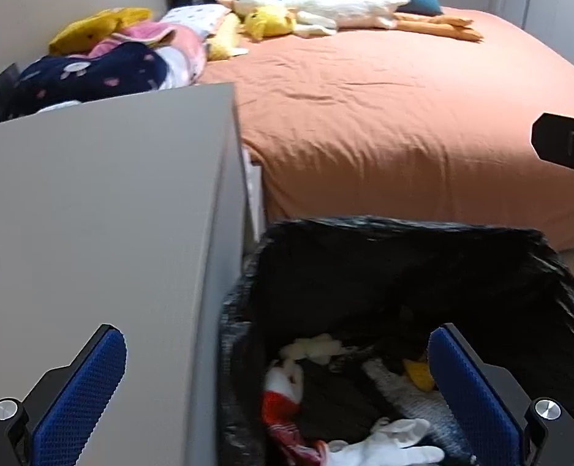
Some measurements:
Q: Please report the distance between the lens and pixel (x=0, y=158).
A: Its depth is about 370mm.
Q: Find out if pixel (x=297, y=166) is farther than 400mm from the camera
A: Yes.
Q: Please tell me the depth of pixel (x=262, y=271) as seen from the camera.
A: It's about 337mm away.
Q: Pixel (x=222, y=2) is how far from the camera?
A: It's roughly 1511mm from the lens.
Q: is pixel (x=135, y=329) further away than 500mm from cam
A: No.
